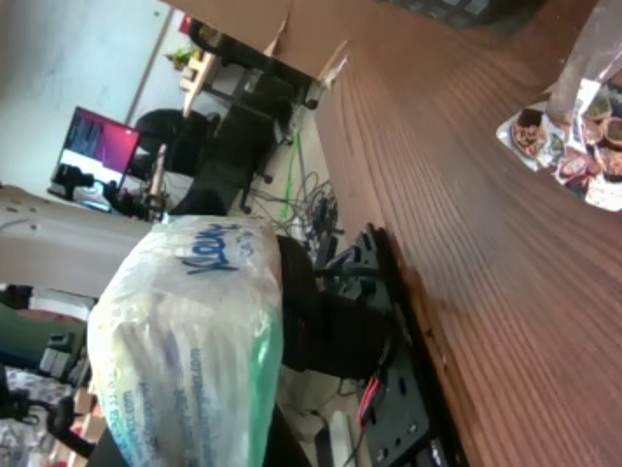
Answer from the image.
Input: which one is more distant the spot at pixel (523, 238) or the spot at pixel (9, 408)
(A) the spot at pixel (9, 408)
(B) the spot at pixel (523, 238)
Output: A
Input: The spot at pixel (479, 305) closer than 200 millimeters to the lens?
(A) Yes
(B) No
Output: B
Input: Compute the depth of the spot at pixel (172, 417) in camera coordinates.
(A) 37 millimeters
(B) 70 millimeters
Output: B
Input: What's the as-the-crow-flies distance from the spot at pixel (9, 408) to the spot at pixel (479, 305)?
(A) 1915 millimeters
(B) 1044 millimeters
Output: B
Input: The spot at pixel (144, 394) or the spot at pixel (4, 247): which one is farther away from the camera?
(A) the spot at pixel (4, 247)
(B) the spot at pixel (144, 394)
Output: A
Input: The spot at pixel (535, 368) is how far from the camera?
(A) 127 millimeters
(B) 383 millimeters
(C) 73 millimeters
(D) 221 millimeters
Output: B
